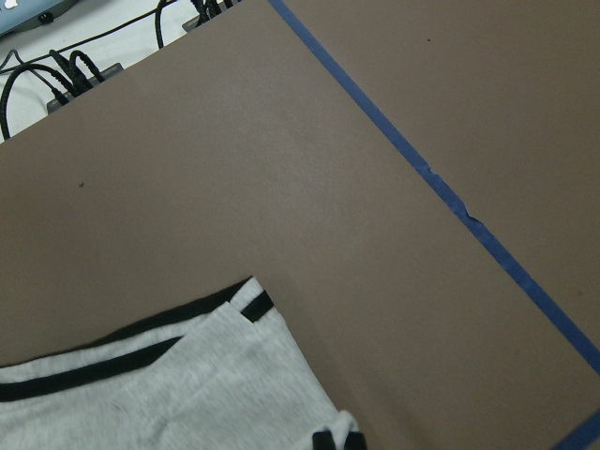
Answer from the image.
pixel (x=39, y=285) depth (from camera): 307 mm
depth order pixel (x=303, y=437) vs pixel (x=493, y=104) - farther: Pixel (x=493, y=104)
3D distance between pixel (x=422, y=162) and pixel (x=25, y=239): 298 mm
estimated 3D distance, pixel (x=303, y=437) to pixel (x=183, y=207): 175 mm
